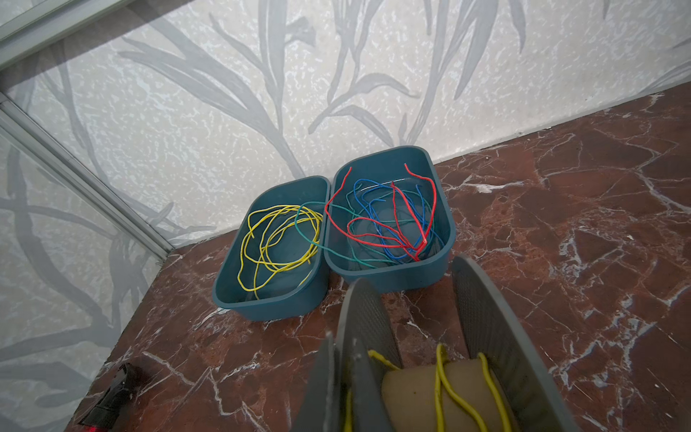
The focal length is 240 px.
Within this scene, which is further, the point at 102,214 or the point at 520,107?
the point at 102,214

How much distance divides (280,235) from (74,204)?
40.5cm

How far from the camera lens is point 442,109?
461mm

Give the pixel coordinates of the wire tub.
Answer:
[392, 276]

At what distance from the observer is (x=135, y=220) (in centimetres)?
54.7

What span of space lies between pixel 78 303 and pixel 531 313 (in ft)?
2.33

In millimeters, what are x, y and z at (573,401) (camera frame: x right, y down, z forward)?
(192, 146, 203)

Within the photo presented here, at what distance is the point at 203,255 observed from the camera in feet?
1.71

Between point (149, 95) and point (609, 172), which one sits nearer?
point (609, 172)

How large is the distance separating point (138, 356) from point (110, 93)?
0.41 meters

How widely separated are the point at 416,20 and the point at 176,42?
14.70 inches

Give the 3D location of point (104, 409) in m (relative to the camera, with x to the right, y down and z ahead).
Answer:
(-0.301, 0.227, 0.303)

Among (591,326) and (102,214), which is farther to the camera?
(102,214)

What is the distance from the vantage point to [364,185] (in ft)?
1.53

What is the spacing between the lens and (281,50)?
0.39m

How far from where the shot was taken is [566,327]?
0.783 feet

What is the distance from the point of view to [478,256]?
318 mm

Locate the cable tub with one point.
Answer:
(269, 306)

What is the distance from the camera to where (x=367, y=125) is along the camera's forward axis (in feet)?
1.54
